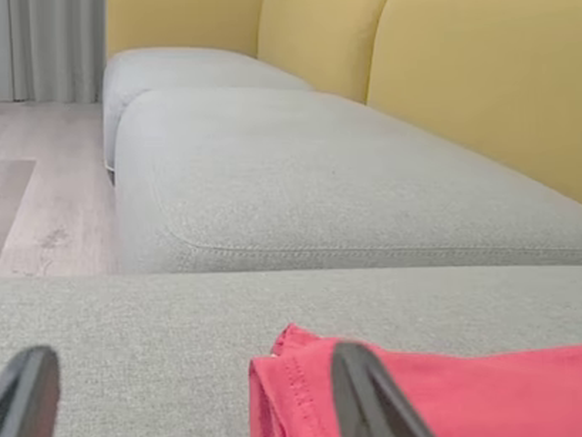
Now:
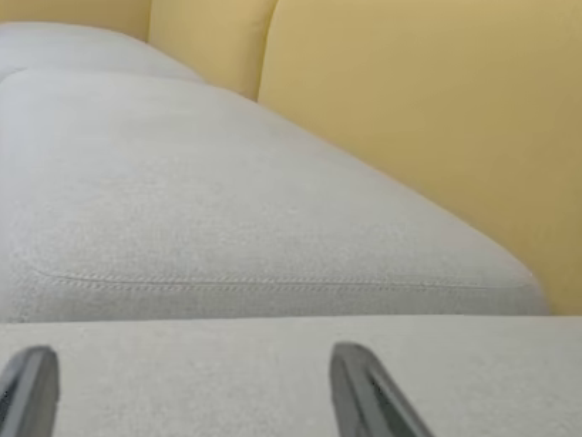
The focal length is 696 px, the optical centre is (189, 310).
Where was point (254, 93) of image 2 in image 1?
[362, 96]
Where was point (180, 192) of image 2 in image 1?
[303, 180]
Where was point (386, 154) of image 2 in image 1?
[492, 143]
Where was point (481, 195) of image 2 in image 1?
out of view
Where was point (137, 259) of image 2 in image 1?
[272, 233]
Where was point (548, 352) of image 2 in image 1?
out of view
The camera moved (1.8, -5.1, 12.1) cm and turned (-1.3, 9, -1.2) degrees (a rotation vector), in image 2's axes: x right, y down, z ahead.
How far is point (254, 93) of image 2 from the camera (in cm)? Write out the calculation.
Same point in image 1: (362, 96)
Lens distortion: small
Without the rotation = (362, 96) rotated by (1.3, -9, 1.2) degrees = (255, 87)
Shift in y = 87 − 93 = -6 px, too small to triangulate
Depth ≈ 163.5 cm
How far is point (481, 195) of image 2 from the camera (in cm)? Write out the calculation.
Same point in image 1: out of view, so can't triangulate
Depth ≈ 84.4 cm
